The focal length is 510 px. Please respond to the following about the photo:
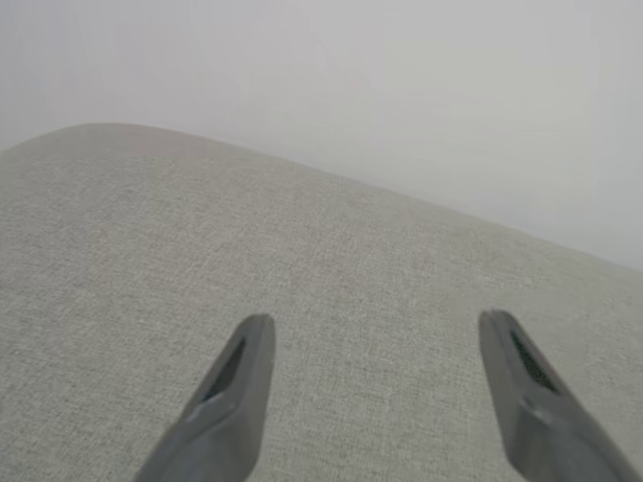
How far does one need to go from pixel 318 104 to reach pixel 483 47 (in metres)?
0.185

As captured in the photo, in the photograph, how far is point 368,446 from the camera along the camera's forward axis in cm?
21.2

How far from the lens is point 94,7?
570 millimetres

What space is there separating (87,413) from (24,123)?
1.848 feet

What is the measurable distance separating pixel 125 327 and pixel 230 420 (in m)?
0.192

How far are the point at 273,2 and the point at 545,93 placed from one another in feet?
0.968

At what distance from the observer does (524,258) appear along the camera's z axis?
0.370m

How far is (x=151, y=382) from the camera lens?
0.226m

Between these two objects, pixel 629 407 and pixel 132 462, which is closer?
pixel 132 462

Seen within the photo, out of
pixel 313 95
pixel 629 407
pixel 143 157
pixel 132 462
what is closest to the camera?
pixel 132 462

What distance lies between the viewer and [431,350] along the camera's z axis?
0.264 metres

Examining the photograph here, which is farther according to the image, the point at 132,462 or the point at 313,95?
the point at 313,95

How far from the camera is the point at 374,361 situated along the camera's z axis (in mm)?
252

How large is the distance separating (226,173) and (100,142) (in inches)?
4.27

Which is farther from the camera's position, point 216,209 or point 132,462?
point 216,209

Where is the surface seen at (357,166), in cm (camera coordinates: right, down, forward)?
(4.2, -8.8, 60.2)

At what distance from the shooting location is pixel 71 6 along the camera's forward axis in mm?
574

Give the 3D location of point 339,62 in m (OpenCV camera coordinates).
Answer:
(0.020, -0.190, 0.547)

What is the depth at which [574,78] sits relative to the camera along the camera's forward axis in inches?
19.92

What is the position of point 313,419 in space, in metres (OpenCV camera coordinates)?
(-0.003, 0.075, 0.219)

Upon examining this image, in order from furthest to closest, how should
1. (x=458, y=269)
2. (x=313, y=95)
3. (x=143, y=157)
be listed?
(x=313, y=95)
(x=143, y=157)
(x=458, y=269)

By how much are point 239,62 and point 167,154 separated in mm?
187

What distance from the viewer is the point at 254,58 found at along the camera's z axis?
56.4 cm
